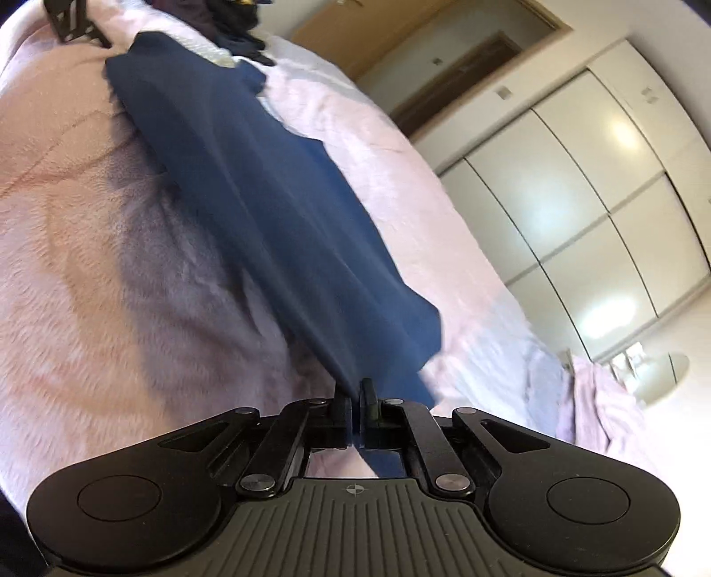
### What is the depth value of the bedspread at column 89, row 266?
Maybe 14.5 centimetres.

### How far from the camera would you say pixel column 472, row 338 is?
Looks like 61.5 centimetres.

### Which is farther out, pixel column 510, row 48 or pixel column 573, row 393?
Pixel column 510, row 48, it's more distant.

### What's the camera depth reading for pixel column 345, row 71?
Pixel column 345, row 71 sits about 189.1 centimetres away.

### How far does pixel column 551, row 288 lie from the point of view of this shot?
Around 176.0 centimetres.

### dist the bedspread at column 89, row 266 to pixel column 573, row 393?
Best guess: 117.5 centimetres.

### Please determine whether pixel column 513, row 466 is closer to the camera than pixel column 473, row 245. (Y/N)
Y

